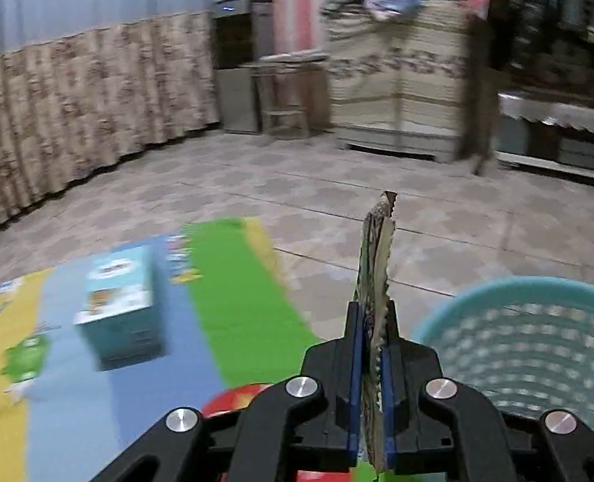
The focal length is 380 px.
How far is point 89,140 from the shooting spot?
88.82 inches

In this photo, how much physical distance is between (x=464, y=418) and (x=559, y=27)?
1.818 metres

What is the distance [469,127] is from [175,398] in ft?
6.797

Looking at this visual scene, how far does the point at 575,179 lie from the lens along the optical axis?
5.291 feet

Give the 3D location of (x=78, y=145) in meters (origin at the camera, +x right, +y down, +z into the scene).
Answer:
(-1.478, -0.587, 2.193)

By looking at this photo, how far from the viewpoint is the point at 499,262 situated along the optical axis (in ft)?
3.714

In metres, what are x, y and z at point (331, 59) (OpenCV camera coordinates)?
(0.165, -1.025, 2.010)

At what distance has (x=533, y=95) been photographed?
62.29 inches

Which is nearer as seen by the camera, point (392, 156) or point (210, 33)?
point (392, 156)

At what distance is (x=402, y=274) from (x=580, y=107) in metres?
1.295

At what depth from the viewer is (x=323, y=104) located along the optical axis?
2484 millimetres

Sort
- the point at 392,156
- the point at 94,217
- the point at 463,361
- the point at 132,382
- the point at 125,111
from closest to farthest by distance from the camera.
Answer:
the point at 132,382 < the point at 463,361 < the point at 94,217 < the point at 392,156 < the point at 125,111

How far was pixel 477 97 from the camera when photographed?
183.7 centimetres

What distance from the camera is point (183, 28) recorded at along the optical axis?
2.485m

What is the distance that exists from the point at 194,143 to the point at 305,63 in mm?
1001

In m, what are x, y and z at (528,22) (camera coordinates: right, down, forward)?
(0.972, -0.965, 1.255)

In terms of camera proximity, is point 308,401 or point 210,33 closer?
point 308,401

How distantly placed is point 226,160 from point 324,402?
2.346 metres

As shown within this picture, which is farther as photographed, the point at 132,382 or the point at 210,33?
the point at 210,33

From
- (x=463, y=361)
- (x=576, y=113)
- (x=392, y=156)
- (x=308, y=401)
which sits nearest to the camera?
(x=308, y=401)

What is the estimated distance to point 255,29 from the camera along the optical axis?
243.6 cm

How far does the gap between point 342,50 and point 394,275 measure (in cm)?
139.4

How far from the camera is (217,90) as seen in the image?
284.4 cm
